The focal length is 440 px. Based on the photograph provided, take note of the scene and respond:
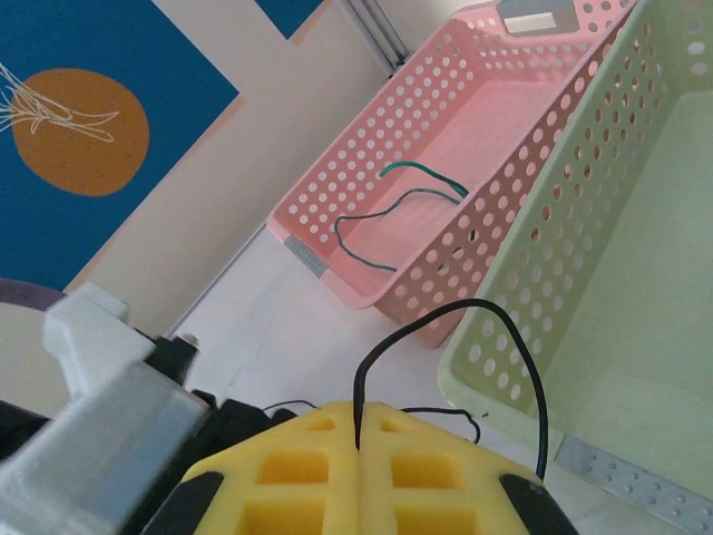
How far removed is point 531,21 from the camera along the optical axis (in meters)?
0.373

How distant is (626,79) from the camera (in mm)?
267

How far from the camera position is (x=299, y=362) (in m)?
0.407

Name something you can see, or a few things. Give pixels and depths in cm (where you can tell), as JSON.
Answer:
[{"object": "green basket", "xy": [557, 223], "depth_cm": 24.5}, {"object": "pink basket", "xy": [334, 262]}, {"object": "black cable", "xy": [446, 307]}]

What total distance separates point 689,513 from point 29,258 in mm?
707

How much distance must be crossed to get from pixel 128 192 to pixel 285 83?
0.930ft

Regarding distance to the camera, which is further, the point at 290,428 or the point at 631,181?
the point at 631,181

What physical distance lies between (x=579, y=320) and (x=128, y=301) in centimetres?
62.8

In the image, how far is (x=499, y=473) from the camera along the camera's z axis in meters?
0.064

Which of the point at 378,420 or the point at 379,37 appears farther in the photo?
the point at 379,37

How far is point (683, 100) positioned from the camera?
0.303 m

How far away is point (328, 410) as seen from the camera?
85 millimetres

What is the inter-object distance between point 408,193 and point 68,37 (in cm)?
46.1

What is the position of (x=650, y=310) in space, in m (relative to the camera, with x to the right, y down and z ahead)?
(0.164, 0.024, 0.240)

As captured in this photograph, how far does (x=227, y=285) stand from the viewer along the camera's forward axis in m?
0.591

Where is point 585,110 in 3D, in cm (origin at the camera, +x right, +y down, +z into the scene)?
(13.2, -8.9, 24.8)

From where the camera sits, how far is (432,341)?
0.313m

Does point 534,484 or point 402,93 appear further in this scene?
point 402,93
